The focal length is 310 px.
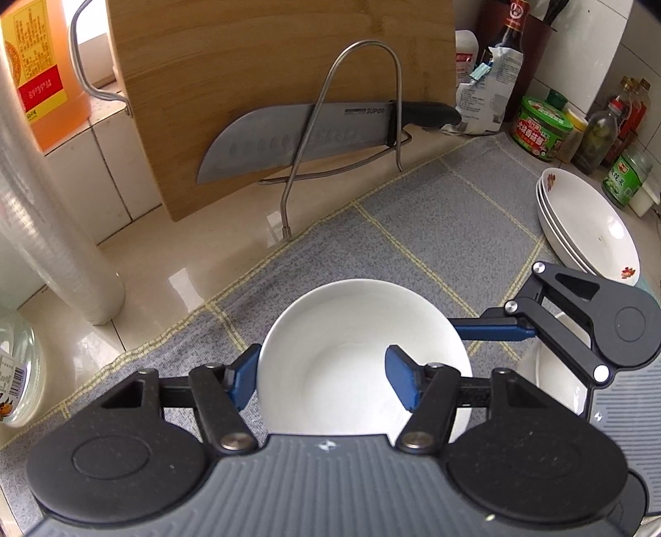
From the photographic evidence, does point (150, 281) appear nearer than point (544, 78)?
Yes

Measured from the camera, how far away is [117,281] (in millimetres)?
201

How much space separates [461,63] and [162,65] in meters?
0.42

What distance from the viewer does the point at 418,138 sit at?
36.5 centimetres

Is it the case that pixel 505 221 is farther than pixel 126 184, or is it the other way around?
pixel 505 221

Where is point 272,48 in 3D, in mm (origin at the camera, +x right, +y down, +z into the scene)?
(-36, -149, 158)

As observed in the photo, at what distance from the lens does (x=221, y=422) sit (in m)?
0.07

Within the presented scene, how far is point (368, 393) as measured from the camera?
159mm

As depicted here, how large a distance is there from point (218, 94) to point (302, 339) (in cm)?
15.1

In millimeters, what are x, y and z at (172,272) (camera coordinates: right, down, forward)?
(-122, -4, 224)

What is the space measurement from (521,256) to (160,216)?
356mm

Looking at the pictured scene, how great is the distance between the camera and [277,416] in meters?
0.13

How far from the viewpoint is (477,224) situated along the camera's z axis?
0.942 feet

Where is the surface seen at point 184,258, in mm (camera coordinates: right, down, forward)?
(-115, -15, 231)

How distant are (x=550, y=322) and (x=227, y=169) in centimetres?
20.4

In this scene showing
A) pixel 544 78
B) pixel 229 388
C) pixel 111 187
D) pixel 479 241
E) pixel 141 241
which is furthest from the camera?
pixel 544 78

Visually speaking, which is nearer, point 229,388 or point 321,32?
point 229,388

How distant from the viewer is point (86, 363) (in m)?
0.17

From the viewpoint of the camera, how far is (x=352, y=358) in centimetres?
16.5

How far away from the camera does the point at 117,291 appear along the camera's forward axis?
19.7cm

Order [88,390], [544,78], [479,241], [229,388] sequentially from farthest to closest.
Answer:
[544,78] → [479,241] → [88,390] → [229,388]

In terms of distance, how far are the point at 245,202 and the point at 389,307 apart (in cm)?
17.2

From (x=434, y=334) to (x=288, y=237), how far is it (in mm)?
140
